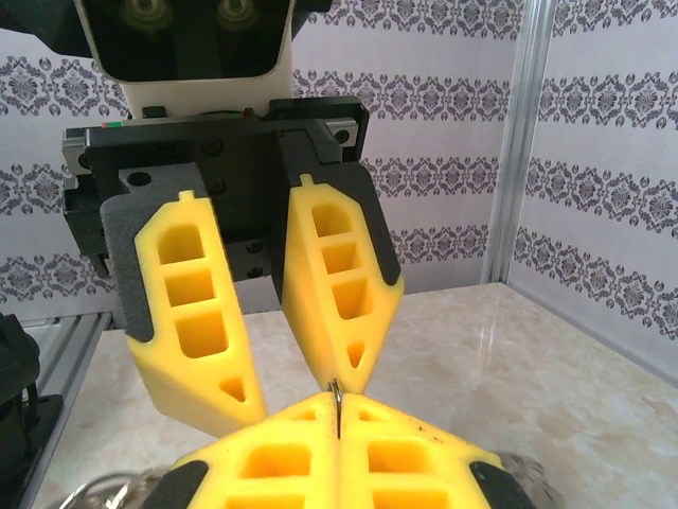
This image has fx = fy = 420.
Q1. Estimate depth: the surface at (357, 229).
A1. 4.6 inches

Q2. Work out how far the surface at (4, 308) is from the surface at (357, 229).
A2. 28.2 inches

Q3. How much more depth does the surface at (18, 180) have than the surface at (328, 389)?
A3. 18.2 inches

